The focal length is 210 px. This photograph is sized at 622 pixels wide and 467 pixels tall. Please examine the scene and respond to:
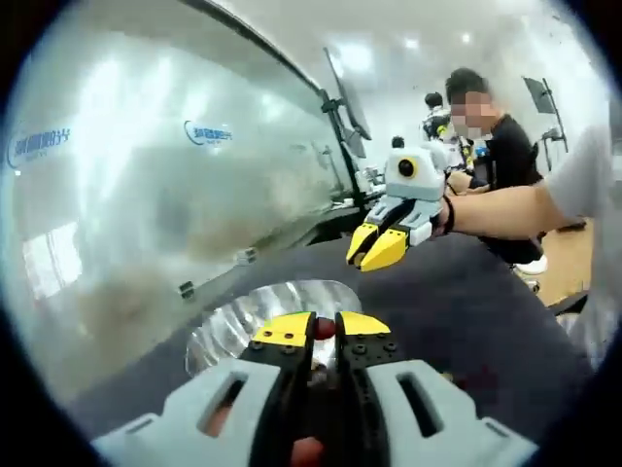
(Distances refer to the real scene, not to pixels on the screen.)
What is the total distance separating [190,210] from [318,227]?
92.8cm

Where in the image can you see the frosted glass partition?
[146,185]

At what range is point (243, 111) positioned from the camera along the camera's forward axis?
874 millimetres

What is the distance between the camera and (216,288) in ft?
2.048

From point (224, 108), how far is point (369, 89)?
3.256m

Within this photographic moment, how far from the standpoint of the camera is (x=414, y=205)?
240mm

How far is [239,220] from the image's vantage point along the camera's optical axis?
78.8 cm

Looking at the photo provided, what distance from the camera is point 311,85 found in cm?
212.9

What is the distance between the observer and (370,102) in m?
3.085

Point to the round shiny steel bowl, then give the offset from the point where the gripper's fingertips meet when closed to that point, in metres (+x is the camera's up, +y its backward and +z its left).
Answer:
(277,305), offset (-0.066, -0.165, 0.057)

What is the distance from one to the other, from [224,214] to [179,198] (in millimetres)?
202

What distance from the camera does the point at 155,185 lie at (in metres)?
0.446

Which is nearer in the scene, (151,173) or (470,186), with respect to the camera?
(151,173)

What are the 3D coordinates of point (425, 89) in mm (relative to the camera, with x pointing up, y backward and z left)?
(2433, -2638, -1906)

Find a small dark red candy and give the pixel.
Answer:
(324, 328)

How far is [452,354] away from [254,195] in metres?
0.904

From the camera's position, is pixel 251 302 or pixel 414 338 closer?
pixel 414 338

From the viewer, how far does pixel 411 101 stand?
2.820m

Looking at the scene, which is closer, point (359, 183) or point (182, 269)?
point (182, 269)

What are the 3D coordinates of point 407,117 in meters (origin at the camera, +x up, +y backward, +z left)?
(1.900, -2.938, -1.568)
